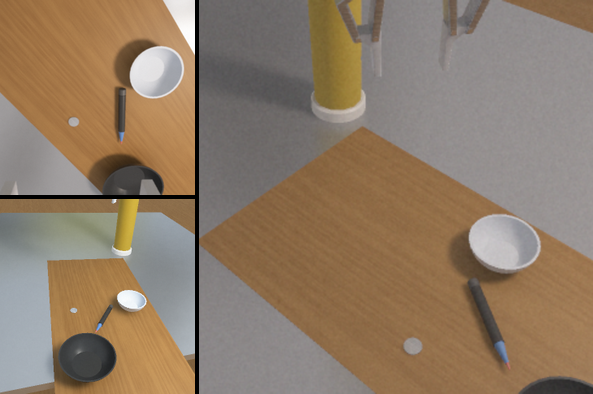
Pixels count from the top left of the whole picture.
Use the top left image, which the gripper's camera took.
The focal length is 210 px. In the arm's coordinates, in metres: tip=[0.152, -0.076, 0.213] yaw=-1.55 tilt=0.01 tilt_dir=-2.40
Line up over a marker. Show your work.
Marker: pixel (121, 112)
Spot straight below the gripper: (77, 61)
Error right in the image ≈ 0.083 m
Error up in the image ≈ -0.095 m
Image right, in the arm's axes = (cos(yaw), sin(yaw)) = (cos(-1.55), sin(-1.55)) = (0.021, -1.000)
Image up, in the arm's axes = (-sin(yaw), cos(yaw)) = (1.000, 0.021)
Move = error right × image right + error up × image up = 0.083 × (0.021, -1.000) + (-0.095) × (1.000, 0.021) = (-0.093, -0.085) m
Goal = tip + move = (0.152, -0.076) + (-0.093, -0.085) = (0.059, -0.161) m
Distance to move = √((-0.093)² + (-0.085)²) = 0.126 m
Lined up before the move (within 0.02 m)? 0.126 ≥ 0.02, so no
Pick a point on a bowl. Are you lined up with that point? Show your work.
Bowl: pixel (156, 72)
Spot straight below the gripper: (77, 61)
Error right in the image ≈ 0.144 m
Error up in the image ≈ -0.020 m
Image right, in the arm's axes = (cos(yaw), sin(yaw)) = (cos(-1.55), sin(-1.55)) = (0.021, -1.000)
Image up, in the arm's axes = (-sin(yaw), cos(yaw)) = (1.000, 0.021)
Move = error right × image right + error up × image up = 0.144 × (0.021, -1.000) + (-0.020) × (1.000, 0.021) = (-0.017, -0.144) m
Goal = tip + move = (0.152, -0.076) + (-0.017, -0.144) = (0.135, -0.220) m
Distance to move = √((-0.017)² + (-0.144)²) = 0.145 m
Lined up (within 0.02 m)? 0.145 ≥ 0.02, so no
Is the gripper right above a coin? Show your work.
Coin: pixel (73, 121)
Spot straight below the gripper: (77, 61)
Error right in the image ≈ -0.008 m
Error up in the image ≈ -0.120 m
Image right, in the arm's axes = (cos(yaw), sin(yaw)) = (cos(-1.55), sin(-1.55)) = (0.021, -1.000)
Image up, in the arm's axes = (-sin(yaw), cos(yaw)) = (1.000, 0.021)
Move = error right × image right + error up × image up = -0.008 × (0.021, -1.000) + (-0.120) × (1.000, 0.021) = (-0.120, 0.005) m
Goal = tip + move = (0.152, -0.076) + (-0.120, 0.005) = (0.032, -0.071) m
Distance to move = √((-0.120)² + 0.005²) = 0.120 m
Lined up (within 0.02 m)? 0.120 ≥ 0.02, so no
